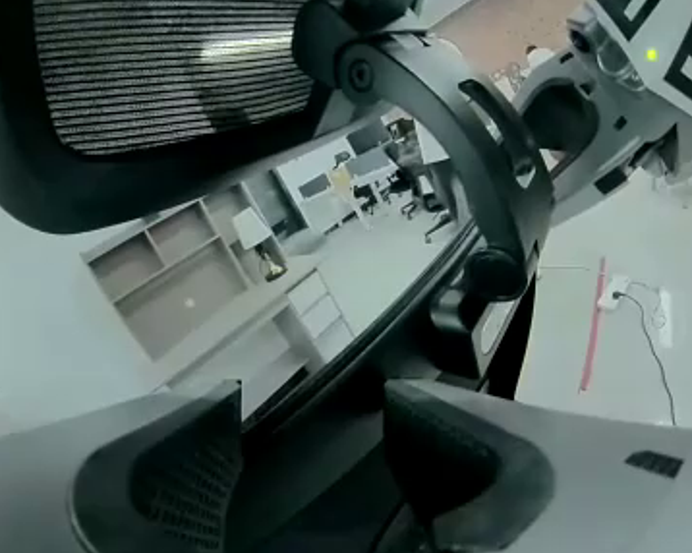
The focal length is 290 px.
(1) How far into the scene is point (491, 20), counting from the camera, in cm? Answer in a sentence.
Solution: Point (491, 20) sits 357.5 centimetres from the camera.
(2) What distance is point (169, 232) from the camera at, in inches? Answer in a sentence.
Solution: In this image, the depth of point (169, 232) is roughly 50.4 inches.
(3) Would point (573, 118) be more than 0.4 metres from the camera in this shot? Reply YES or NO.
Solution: NO.
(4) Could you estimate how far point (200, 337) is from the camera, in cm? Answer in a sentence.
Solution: The camera is separated from point (200, 337) by 124.0 centimetres.
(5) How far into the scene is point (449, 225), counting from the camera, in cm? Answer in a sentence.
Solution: From where the picture was taken, point (449, 225) is about 291.4 centimetres away.
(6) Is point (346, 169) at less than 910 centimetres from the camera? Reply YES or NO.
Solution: YES.
